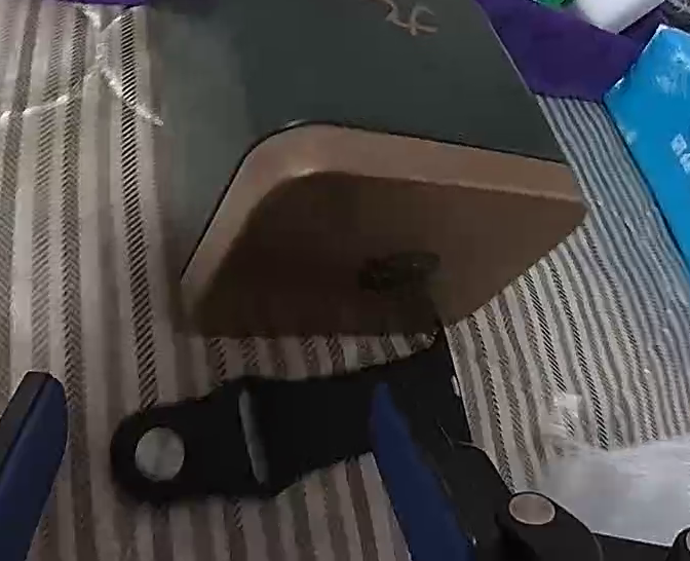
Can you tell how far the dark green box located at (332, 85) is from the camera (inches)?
approximately 4.3 inches
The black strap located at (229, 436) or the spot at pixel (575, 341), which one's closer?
the black strap located at (229, 436)
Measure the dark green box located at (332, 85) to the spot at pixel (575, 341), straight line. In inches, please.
approximately 5.5 inches
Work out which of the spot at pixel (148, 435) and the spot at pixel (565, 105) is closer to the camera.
the spot at pixel (148, 435)
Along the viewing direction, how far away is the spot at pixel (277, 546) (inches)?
approximately 5.2 inches
